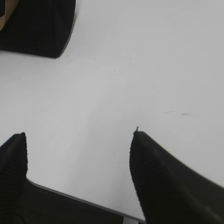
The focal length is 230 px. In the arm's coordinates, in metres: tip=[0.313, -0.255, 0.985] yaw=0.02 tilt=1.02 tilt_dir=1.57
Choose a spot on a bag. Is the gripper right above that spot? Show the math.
Bag: pixel (35, 23)
Going straight down, the gripper lands at: (72, 214)
Offset right in the image ≈ -0.067 m
Offset up in the image ≈ 0.289 m
Image right, in the arm's axes = (cos(yaw), sin(yaw)) = (cos(0.02), sin(0.02)) = (1.000, 0.020)
Image up, in the arm's axes = (-sin(yaw), cos(yaw)) = (-0.020, 1.000)
Move = offset right × image right + offset up × image up = -0.067 × (1.000, 0.020) + 0.289 × (-0.020, 1.000) = (-0.073, 0.288) m
New position = tip + move = (0.313, -0.255) + (-0.073, 0.288) = (0.240, 0.033) m
Length of the move = √((-0.073)² + 0.288²) = 0.297 m
Lined up (within 0.02 m)? 0.297 ≥ 0.02, so no
